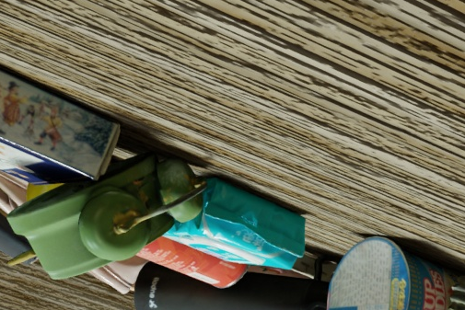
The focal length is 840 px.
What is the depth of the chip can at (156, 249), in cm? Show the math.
Edge pixels: (25, 189), (239, 279)
True size across the line of sight ≈ 21.6 cm
Apparent size = √((239 - 25)² + (279 - 189)²) = 232 px
Distance from the camera = focal length × true size / apparent size = 840 × 21.6 / 232 = 78.2 cm
